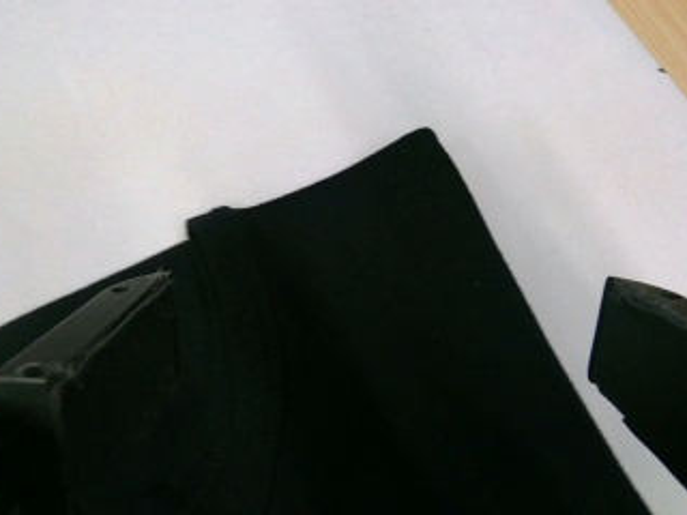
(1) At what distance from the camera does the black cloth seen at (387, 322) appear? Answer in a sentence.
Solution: It's roughly 16.4 centimetres from the lens.
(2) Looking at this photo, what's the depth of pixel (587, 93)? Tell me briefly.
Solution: About 20.8 centimetres from the camera.
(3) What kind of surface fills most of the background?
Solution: It is a plain, flat white surface, with a bit of wood-coloured surface at the top right corner.
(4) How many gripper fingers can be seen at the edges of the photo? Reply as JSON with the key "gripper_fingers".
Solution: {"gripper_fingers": 2}
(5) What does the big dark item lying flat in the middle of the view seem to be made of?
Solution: Black fabric
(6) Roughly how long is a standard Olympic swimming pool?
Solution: 50 metres
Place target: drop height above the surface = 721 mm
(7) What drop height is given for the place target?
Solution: The drop height given is 721 mm.
